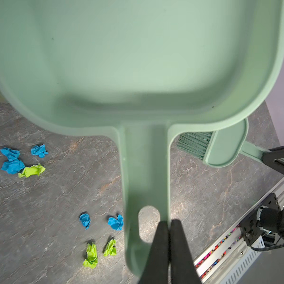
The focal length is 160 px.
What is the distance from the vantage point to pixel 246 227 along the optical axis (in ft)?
1.462

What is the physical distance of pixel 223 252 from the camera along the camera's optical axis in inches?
16.68

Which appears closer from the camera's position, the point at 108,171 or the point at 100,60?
the point at 100,60

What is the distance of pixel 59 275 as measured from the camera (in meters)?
0.313

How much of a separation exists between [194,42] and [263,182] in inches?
23.71

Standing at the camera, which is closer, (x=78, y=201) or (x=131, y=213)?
(x=131, y=213)

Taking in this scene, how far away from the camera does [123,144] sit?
0.090 meters

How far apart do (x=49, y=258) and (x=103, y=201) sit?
0.388 feet

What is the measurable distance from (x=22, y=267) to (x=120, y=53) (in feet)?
1.198

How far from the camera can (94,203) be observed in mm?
345

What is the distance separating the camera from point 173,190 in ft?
1.308

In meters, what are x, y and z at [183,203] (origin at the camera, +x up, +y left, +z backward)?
(-0.147, -0.110, -0.403)

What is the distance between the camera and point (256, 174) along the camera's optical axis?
1.639 feet

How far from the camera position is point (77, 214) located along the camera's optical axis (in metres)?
0.334

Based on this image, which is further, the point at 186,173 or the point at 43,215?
the point at 186,173

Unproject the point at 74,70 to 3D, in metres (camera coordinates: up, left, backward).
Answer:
(0.043, 0.042, -0.110)

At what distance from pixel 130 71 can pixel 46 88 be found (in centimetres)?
5.2
